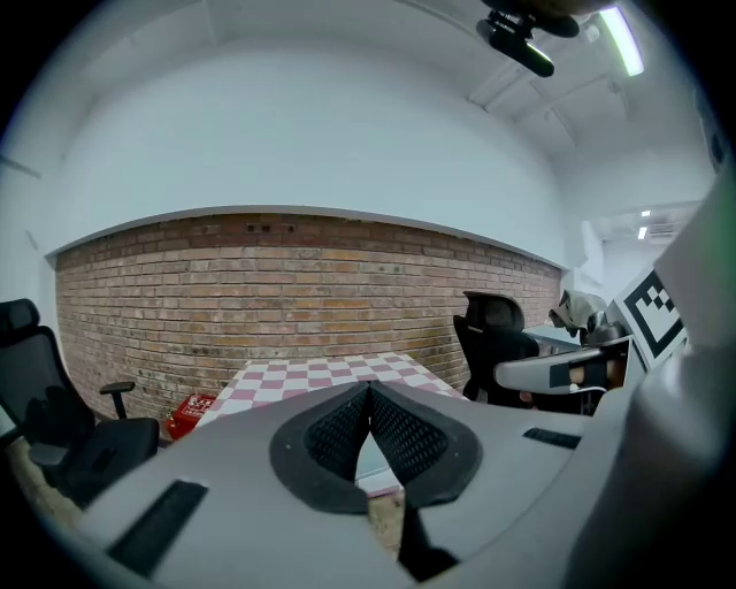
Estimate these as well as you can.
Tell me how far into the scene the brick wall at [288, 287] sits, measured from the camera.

About 75 cm

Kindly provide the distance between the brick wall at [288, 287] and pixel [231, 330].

About 35 cm

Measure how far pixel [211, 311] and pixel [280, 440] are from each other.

About 93 cm

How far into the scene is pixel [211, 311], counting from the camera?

About 66 cm

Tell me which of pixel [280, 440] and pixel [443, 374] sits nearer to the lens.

Pixel [280, 440]

